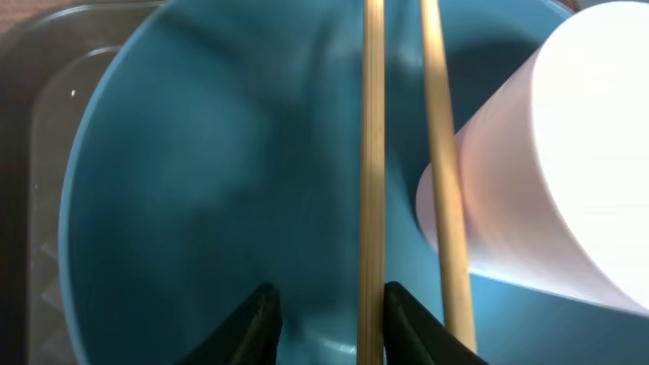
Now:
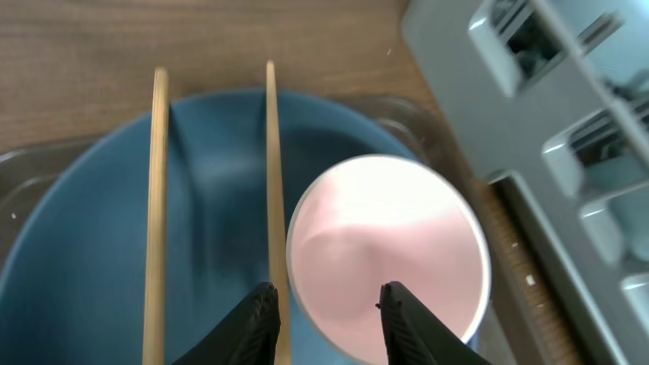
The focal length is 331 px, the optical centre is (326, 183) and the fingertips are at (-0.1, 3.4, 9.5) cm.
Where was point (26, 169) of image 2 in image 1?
[93, 33]
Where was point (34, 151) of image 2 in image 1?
[99, 8]
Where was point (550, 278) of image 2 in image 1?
out of view
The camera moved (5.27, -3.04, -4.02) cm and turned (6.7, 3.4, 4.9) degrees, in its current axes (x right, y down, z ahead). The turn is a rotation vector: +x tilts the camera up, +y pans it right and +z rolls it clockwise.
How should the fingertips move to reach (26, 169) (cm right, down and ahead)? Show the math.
Same point in image 1: (93, 33)
Lens distortion: small
Without the rotation = (93, 33) rotated by (-6.7, -3.4, -4.9) degrees = (63, 93)
Disparity in y = 93 − 169 = -76 px
Pixels from centre = 93 − 183 = -90 px
Depth = (focal length × move down − pixels from centre × move ahead) ÷ disparity = (331 × (-3.04) − (-90) × (-4.02)) ÷ (-76) = (-1006.24 − 361.8) ÷ (-76) = -1368.04 ÷ (-76) = 18.0 cm
Right of the camera ≈ -16.6 cm
Down from the camera ≈ -0.7 cm
Offset = (right, down, depth) − fingertips = (-16.6, -0.7, 18.0) − (-0.1, 3.4, 9.5) = (-16.5, -4.1, 8.5) cm
Between the fingers? no
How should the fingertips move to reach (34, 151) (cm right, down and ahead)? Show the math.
Same point in image 1: (99, 8)
Lens distortion: small
Without the rotation = (99, 8) rotated by (-6.7, -3.4, -4.9) degrees = (69, 69)
Disparity in y = 69 − 151 = -82 px
Pixels from centre = 69 − 183 = -114 px
Depth = (focal length × move down − pixels from centre × move ahead) ÷ disparity = (331 × (-3.04) − (-114) × (-4.02)) ÷ (-82) = (-1006.24 − 458.28) ÷ (-82) = -1464.52 ÷ (-82) = 17.9 cm
Right of the camera ≈ -16.0 cm
Down from the camera ≈ -1.7 cm
Offset = (right, down, depth) − fingertips = (-16.0, -1.7, 17.9) − (-0.1, 3.4, 9.5) = (-15.9, -5.1, 8.4) cm
Between the fingers? no
